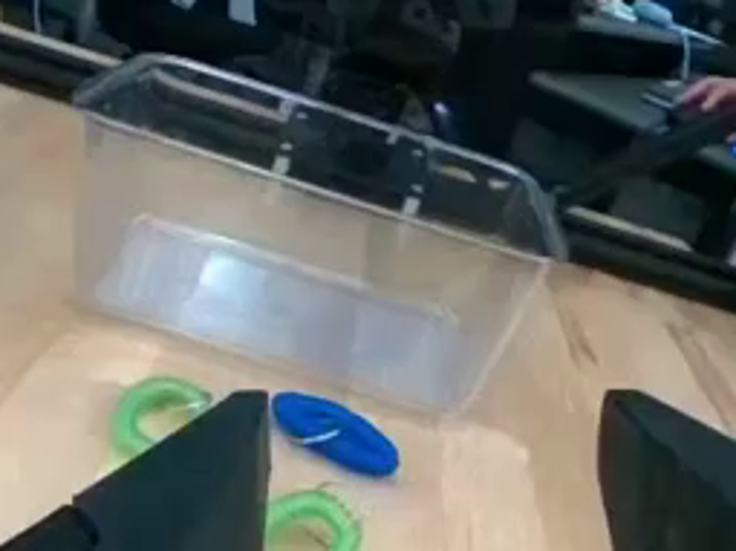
<question>Does point (x=350, y=131) lie beyond 40cm of the camera?</question>
<answer>yes</answer>
<question>Need the farther of point (x=466, y=301) and point (x=38, y=142) from the camera.</question>
<answer>point (x=38, y=142)</answer>
<question>Distance, point (x=466, y=301) to point (x=350, y=131)? Report lengths in centimeters. Digits only.</question>
<answer>16.2</answer>
<question>Report the point-to-point distance between point (x=393, y=379) and point (x=249, y=382). Report lengths in centimeters. Digits only.</question>
<answer>7.1</answer>
<question>How far does point (x=694, y=148) lie from the point of view of this shot? Report lengths in centimeters. Digits only.</question>
<answer>72.4</answer>
<question>Give an estimate of the distance between point (x=694, y=148) and point (x=379, y=500). Report lengths in centimeters. Digits only.</question>
<answer>45.5</answer>
<question>How much further from the camera does point (x=393, y=379) appear to be than point (x=379, y=500)? Report lengths in centimeters. Digits only.</question>
<answer>6.7</answer>
<question>Find the distance between point (x=249, y=382) and the camera. Report lengths in centimeters. Digits only.</question>
<answer>44.6</answer>
